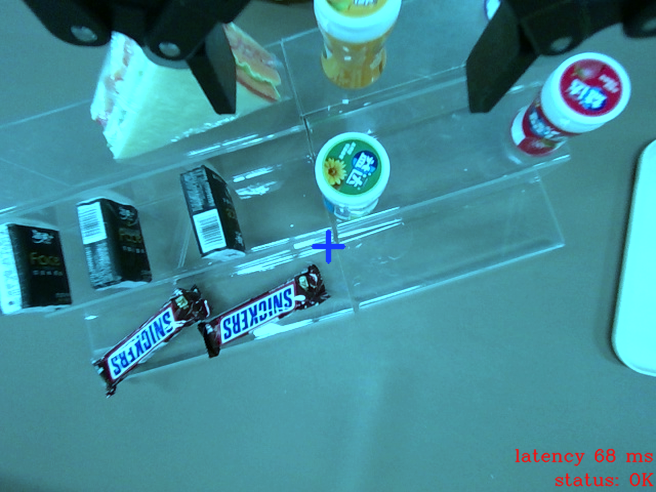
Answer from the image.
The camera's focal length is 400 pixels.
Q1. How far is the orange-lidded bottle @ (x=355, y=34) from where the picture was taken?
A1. Its depth is about 244 millimetres.

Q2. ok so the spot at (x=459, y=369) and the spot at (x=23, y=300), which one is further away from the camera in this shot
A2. The spot at (x=459, y=369) is the farther one.

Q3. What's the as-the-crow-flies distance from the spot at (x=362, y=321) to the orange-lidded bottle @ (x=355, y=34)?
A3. Best guess: 299 millimetres.

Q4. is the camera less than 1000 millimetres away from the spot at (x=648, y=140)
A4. yes

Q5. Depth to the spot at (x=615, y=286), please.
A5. Close to 439 millimetres.

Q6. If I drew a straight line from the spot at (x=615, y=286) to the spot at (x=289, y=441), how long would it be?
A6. Approximately 405 millimetres.

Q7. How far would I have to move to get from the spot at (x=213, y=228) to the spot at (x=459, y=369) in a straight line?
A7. Roughly 309 millimetres in a straight line.

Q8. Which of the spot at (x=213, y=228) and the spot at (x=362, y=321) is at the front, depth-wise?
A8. the spot at (x=213, y=228)

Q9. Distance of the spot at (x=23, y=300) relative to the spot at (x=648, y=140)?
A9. Around 656 millimetres, point to point.

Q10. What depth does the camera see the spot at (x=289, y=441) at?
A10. It's 441 millimetres away.

